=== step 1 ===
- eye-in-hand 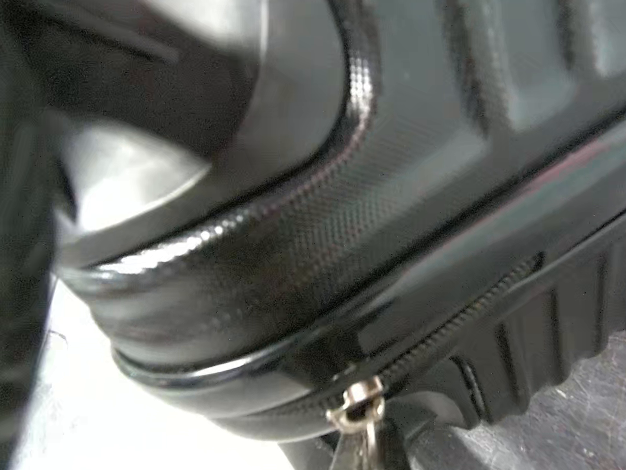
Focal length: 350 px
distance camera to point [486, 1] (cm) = 5.4
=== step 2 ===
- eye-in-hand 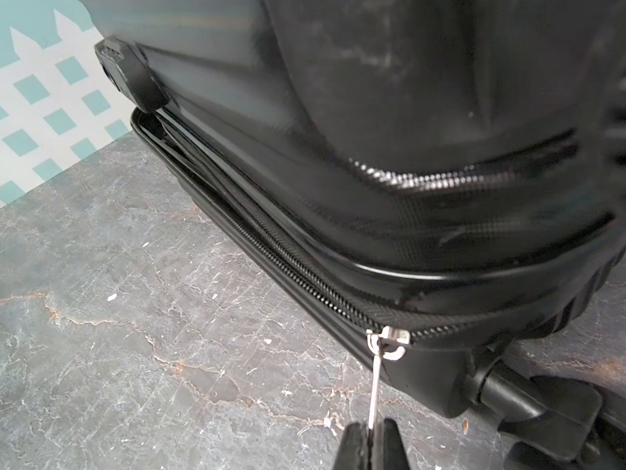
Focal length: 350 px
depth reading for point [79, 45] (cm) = 63.0
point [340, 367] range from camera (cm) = 21.9
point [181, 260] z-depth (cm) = 35.3
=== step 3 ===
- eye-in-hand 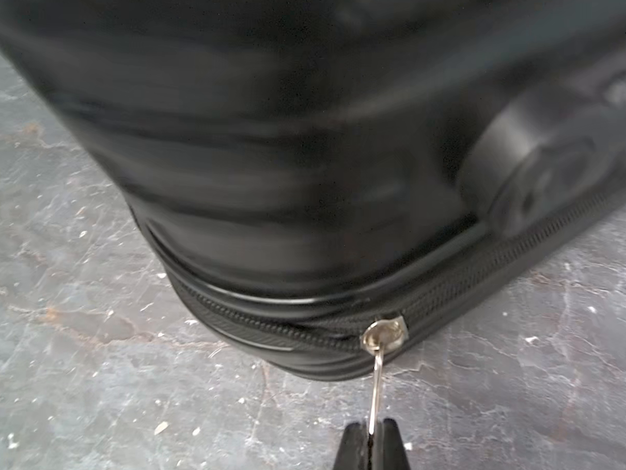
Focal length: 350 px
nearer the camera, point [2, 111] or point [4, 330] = point [4, 330]
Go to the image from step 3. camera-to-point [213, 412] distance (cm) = 20.0
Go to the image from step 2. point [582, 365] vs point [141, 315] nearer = point [582, 365]
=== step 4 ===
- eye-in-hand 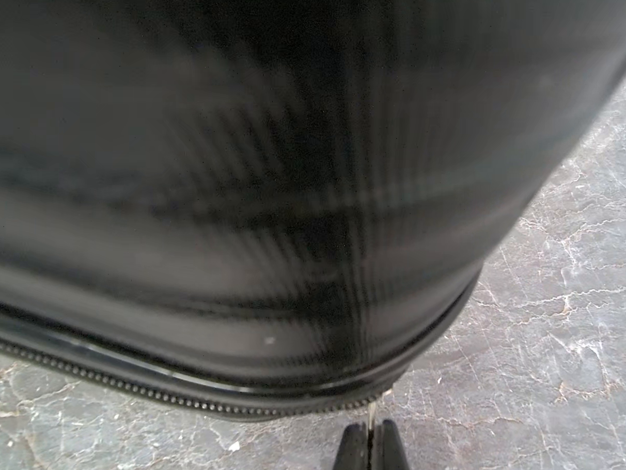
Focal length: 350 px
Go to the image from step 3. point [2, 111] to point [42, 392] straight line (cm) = 26.7
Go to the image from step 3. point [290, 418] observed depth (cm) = 19.1
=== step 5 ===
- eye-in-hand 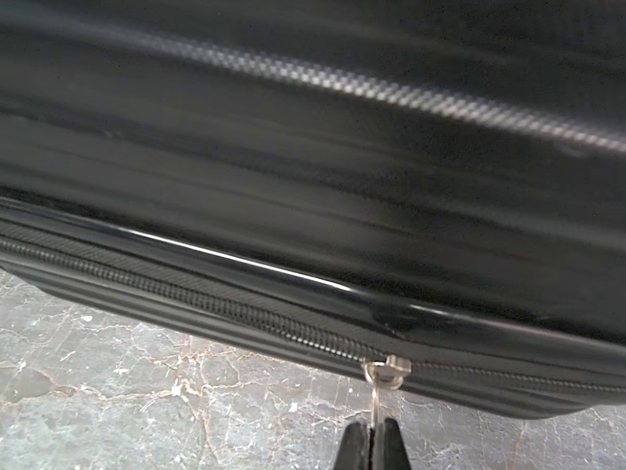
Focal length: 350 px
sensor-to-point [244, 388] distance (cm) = 20.1
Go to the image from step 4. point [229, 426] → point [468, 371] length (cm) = 13.2
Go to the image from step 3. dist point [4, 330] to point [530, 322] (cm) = 32.6
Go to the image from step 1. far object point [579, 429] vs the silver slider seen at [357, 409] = point [579, 429]
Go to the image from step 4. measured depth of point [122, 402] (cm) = 18.2
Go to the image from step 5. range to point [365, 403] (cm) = 19.1
